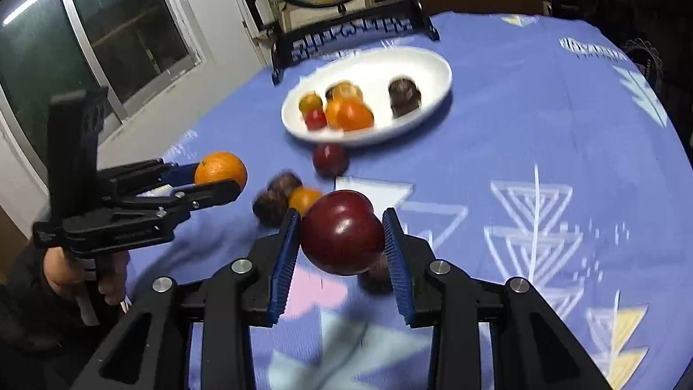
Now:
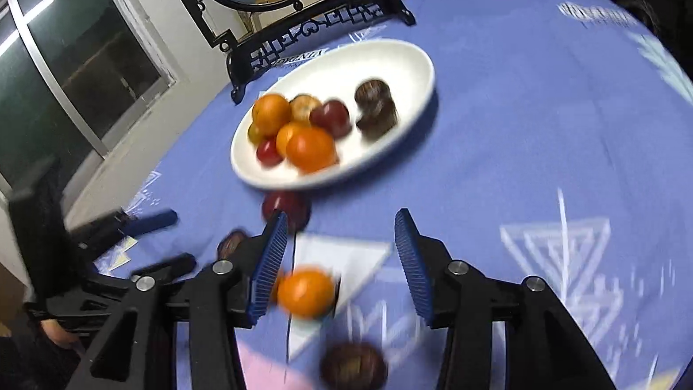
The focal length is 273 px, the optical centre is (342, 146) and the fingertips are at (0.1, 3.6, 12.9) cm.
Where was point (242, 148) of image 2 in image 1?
[293, 114]
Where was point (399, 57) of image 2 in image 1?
[425, 62]
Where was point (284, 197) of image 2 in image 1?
[333, 147]
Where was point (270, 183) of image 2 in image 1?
[320, 138]
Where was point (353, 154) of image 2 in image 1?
[387, 124]
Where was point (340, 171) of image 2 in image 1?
[374, 137]
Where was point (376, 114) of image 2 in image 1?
[407, 98]
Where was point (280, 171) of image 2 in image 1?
[326, 132]
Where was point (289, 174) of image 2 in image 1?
[334, 135]
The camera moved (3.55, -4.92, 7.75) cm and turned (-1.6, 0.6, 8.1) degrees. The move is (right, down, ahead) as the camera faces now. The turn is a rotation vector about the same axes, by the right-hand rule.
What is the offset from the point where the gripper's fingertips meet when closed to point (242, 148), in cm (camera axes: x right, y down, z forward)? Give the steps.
Same point in image 1: (293, 114)
Lens distortion: too large to triangulate
Depth ~ 32.4 cm
Right of the camera ~ -12.5 cm
Down from the camera ~ 0.3 cm
Offset = (right, down, depth) - fingertips = (-12.5, 0.3, 32.4) - (0.1, 3.6, 12.9) = (-12.6, -3.3, 19.5) cm
Would the fingertips close on that exact spot? no
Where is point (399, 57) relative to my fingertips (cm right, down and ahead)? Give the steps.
Same point in image 1: (425, 62)
Lens distortion: too large to triangulate
Depth ~ 32.9 cm
Right of the camera ~ 7.2 cm
Down from the camera ~ -11.4 cm
Offset = (right, down, depth) - fingertips = (7.2, -11.4, 32.9) - (0.1, 3.6, 12.9) = (7.1, -15.0, 20.0) cm
Would the fingertips close on that exact spot? no
